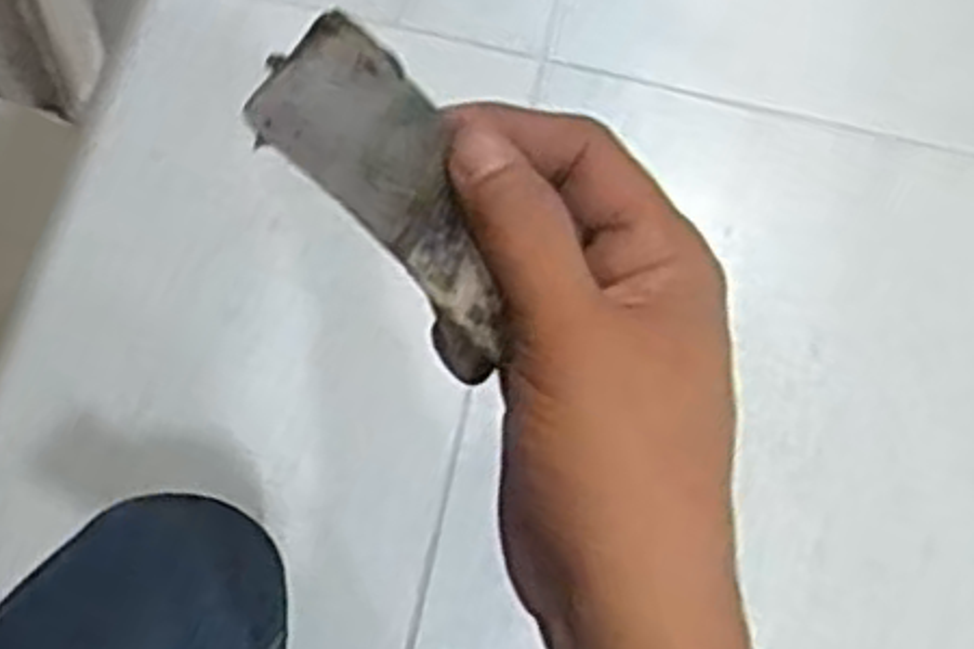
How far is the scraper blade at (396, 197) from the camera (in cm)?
30.6
